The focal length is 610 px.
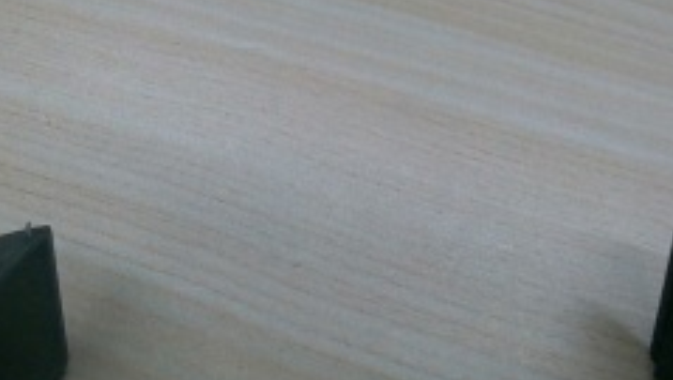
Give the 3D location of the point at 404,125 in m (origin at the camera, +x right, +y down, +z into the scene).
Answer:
(0.013, -0.012, 0.119)

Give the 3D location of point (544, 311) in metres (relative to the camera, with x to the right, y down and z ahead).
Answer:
(0.034, 0.020, 0.103)

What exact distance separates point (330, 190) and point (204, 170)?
0.93 inches

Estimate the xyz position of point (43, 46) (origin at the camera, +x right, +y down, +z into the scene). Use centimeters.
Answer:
(-6.0, -3.0, 12.4)

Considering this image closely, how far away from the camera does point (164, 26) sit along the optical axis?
128 mm

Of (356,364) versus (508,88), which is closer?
(356,364)

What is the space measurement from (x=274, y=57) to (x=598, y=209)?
68 mm

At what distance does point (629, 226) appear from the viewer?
0.365ft

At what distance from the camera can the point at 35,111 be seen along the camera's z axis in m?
0.12

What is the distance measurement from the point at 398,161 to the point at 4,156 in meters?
0.07

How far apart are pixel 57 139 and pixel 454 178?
0.07m

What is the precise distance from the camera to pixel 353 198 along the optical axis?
0.11 meters

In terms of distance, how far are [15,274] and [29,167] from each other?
0.05 metres

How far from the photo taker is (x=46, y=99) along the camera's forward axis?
0.12m

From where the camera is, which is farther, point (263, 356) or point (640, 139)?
point (640, 139)

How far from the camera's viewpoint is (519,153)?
117mm

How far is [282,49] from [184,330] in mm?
61

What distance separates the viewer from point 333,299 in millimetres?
101

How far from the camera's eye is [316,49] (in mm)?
127

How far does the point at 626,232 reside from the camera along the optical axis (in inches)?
4.35

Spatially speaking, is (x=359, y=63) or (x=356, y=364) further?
(x=359, y=63)
